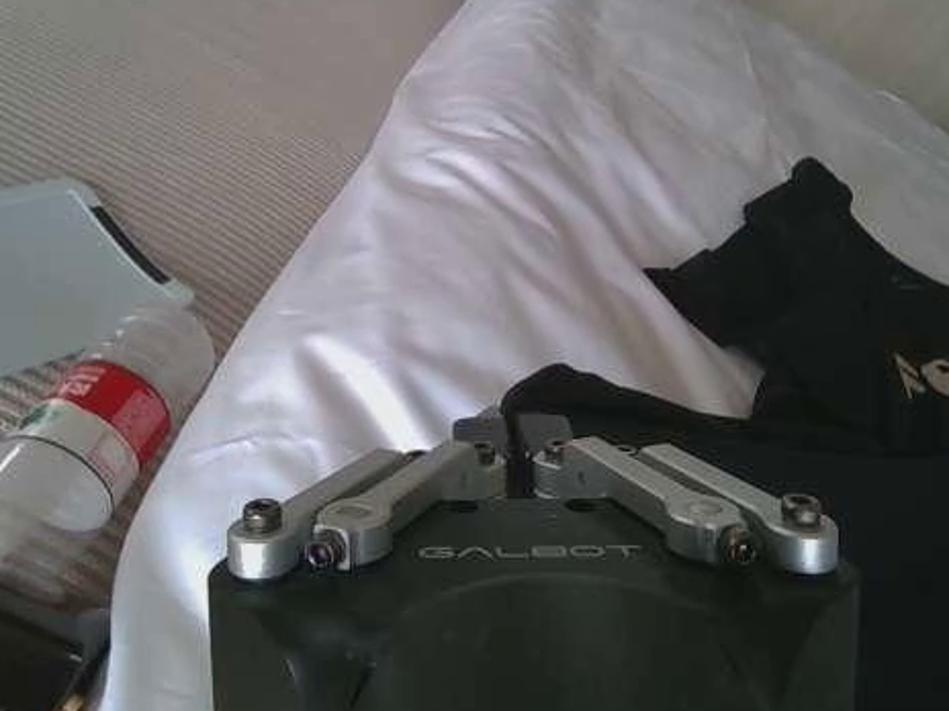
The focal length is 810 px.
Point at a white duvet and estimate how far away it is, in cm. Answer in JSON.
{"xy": [592, 121], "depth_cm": 67.7}
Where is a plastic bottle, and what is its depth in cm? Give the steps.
Location: (46, 489)
Edge pixels: (36, 405), (137, 475)
Size in the image = sqrt((137 - 36)^2 + (475 - 405)^2) = 123 px
Real size ≈ 6.0 cm
Distance = focal length * real size / size in the image = 810 * 6.0 / 123 = 39.5 cm
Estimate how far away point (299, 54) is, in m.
0.933
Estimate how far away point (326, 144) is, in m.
0.808
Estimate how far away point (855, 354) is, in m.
0.515
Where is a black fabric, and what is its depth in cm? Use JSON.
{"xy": [945, 430], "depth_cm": 53.1}
